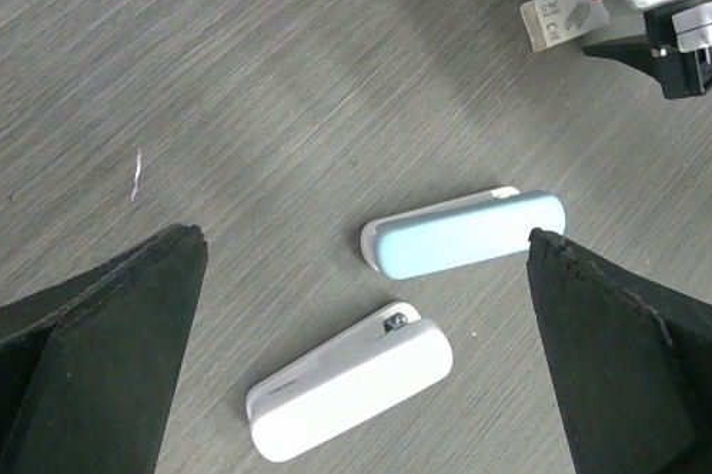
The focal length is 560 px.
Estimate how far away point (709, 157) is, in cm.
41.4
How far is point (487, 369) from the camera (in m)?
0.346
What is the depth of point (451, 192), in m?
0.339
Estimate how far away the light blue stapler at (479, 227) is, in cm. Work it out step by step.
Real span ≈ 11.0 cm
Edge pixels: (362, 254), (563, 208)
Span in pixels = √((563 − 362)² + (254 − 208)²) = 206 px
Depth = focal length × real span ÷ span in pixels = 560 × 11.0 ÷ 206 = 29.9 cm
